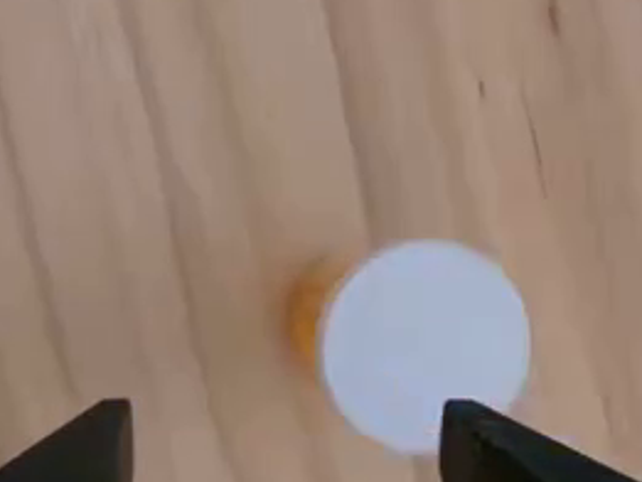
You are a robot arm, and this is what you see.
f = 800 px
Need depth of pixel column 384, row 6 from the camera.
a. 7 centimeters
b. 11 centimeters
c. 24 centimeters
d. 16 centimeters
c
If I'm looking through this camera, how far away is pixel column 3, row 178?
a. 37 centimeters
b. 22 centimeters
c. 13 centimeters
b
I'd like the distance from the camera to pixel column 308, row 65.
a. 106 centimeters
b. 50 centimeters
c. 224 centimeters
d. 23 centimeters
d
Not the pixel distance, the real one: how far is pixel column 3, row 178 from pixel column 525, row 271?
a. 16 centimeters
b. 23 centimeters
a
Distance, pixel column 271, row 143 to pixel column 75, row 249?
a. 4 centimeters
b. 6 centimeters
b
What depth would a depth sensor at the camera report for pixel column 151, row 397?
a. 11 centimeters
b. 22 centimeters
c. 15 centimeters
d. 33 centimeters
b
